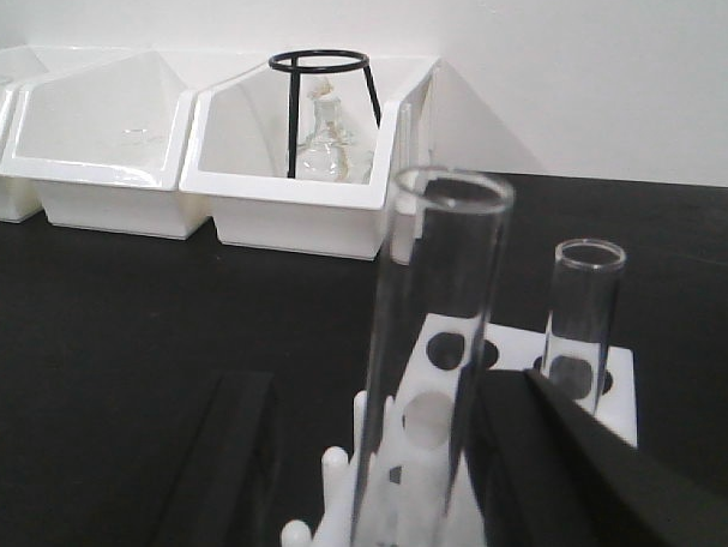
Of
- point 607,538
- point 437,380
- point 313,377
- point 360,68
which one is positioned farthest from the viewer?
point 360,68

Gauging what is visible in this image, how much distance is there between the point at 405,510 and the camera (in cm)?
11.7

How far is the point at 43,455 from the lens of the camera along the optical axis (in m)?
0.288

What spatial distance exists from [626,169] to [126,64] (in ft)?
1.637

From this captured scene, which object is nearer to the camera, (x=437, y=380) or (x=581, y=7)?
(x=437, y=380)

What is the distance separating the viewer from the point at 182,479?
83mm

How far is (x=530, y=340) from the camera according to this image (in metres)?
0.196

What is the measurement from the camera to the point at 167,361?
1.139 feet

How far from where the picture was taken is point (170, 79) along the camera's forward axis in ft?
2.075

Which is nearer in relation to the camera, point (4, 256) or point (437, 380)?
point (437, 380)

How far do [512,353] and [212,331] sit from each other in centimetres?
23.1

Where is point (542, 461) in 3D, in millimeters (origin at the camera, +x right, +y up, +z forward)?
(26, -27, 88)

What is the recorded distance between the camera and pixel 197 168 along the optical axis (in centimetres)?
43.5

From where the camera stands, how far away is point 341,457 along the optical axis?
7.43 inches

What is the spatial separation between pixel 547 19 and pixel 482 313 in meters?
0.513

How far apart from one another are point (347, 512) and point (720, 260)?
40.2cm

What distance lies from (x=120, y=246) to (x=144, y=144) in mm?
176

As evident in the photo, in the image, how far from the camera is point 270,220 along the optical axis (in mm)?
448

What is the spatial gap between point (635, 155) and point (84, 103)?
511 mm

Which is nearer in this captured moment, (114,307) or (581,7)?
(114,307)

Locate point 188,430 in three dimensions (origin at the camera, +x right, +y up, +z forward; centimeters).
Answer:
(-2.7, -2.4, 9.3)

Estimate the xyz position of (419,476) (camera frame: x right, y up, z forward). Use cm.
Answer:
(1.0, -3.8, 11.2)

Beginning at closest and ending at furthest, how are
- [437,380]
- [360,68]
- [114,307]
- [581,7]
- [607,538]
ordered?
[607,538]
[437,380]
[114,307]
[360,68]
[581,7]
